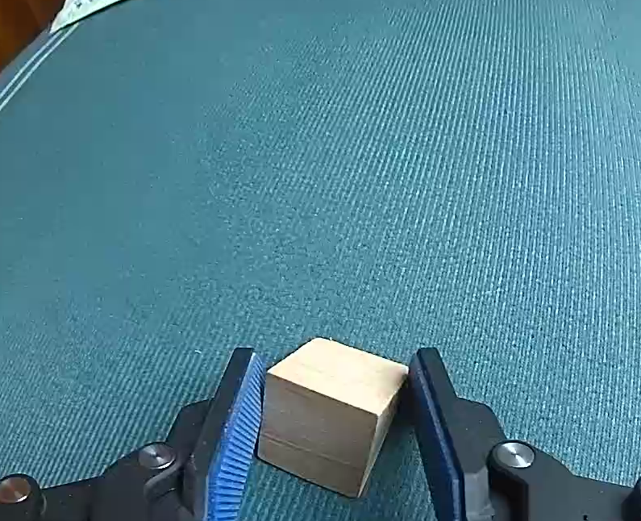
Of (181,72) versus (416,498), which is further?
(181,72)

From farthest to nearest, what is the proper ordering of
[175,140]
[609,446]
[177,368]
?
[175,140], [177,368], [609,446]

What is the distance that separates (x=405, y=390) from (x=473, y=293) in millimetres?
37

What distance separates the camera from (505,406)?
0.389 ft

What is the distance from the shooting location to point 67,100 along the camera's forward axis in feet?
0.83

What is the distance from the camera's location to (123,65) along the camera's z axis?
0.846 feet

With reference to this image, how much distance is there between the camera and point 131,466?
0.245 ft

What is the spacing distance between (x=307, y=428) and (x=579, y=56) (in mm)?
191

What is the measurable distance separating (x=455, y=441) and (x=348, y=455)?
0.121 feet

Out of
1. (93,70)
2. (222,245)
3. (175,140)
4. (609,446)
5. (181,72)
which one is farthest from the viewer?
(93,70)

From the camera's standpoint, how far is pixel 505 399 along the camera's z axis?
12.0 cm

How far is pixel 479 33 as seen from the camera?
8.15 inches

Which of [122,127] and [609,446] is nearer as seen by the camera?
[609,446]

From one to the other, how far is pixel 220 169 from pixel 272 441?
11.0 centimetres

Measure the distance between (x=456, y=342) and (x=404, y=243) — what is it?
1.44 inches

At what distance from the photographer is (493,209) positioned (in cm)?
15.3

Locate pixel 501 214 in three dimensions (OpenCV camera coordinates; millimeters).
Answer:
(58, -14, 152)

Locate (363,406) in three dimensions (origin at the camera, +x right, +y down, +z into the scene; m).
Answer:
(0.009, 0.033, 0.108)

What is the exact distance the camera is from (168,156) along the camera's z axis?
0.20 meters

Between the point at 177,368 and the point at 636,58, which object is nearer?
the point at 177,368

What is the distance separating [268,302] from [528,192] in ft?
0.30

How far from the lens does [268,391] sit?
117mm

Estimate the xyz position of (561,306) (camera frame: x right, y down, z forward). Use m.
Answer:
(0.069, 0.014, 0.130)
